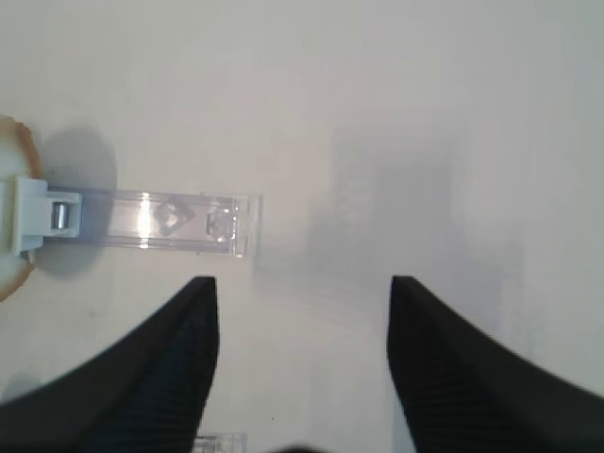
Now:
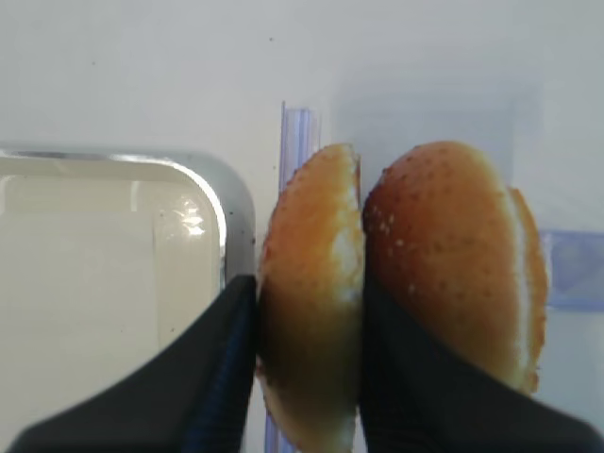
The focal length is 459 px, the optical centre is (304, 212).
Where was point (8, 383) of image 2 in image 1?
out of view
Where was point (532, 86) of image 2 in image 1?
[138, 95]
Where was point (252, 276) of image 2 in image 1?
on the gripper
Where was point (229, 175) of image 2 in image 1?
out of view
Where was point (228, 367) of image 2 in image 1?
on the gripper
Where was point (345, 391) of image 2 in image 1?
out of view
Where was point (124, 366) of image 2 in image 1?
out of view
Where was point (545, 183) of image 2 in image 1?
[148, 162]
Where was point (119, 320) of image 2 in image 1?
out of view
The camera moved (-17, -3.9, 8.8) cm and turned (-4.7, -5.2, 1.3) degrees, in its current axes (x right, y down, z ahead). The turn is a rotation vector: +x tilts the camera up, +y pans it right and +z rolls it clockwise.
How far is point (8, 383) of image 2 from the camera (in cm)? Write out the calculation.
Same point in image 1: out of view, so can't triangulate
Depth ~ 21.2 cm
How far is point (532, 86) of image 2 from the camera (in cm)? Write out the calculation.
Same point in image 1: (138, 95)
Lens distortion: small
Without the rotation = (138, 95) rotated by (4.7, 5.2, -1.3) degrees = (177, 61)
Parallax in x = 177 - 532 = -355 px
Pixels from centre = 177 - 304 = -127 px
Depth = (focal length * move right - pixels from centre * move ahead) / parallax = (459 * (-17) - (-127) * 8.8) / (-355) = (-7803 - (-1117.6)) / (-355) = -6685.4 / (-355) = 18.8 cm
